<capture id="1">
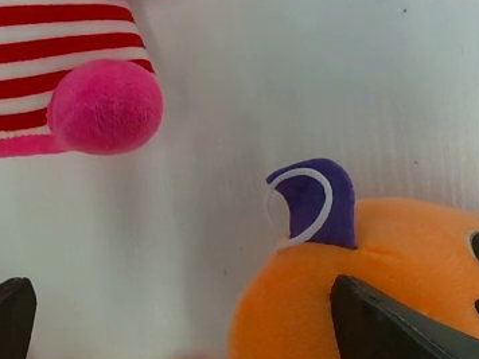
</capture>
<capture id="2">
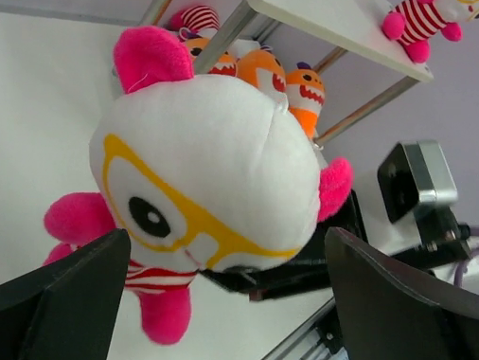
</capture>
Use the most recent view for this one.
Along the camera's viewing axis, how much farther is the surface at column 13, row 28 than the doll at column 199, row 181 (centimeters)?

Looks like 45cm.

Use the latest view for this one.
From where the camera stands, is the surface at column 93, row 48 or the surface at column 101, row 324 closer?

The surface at column 101, row 324 is nearer the lens.

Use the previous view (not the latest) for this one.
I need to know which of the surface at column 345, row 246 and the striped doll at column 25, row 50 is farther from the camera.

Looks like the striped doll at column 25, row 50.

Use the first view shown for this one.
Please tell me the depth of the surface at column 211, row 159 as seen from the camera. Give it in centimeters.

I'd say 24cm.

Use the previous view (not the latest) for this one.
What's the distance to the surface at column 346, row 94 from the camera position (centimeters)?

I'd say 22cm.

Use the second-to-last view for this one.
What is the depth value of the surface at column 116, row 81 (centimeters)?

The surface at column 116, row 81 sits about 18cm away.

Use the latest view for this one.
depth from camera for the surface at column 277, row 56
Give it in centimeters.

Its depth is about 113cm.

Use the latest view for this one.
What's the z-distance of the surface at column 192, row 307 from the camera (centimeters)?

It's 58cm away.

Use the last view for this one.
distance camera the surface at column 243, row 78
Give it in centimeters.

I'd say 74cm.

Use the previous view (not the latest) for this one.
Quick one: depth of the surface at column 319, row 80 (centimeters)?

The camera is 23cm from the surface at column 319, row 80.

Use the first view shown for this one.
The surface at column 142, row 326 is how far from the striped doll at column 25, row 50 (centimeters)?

Looks like 13cm.

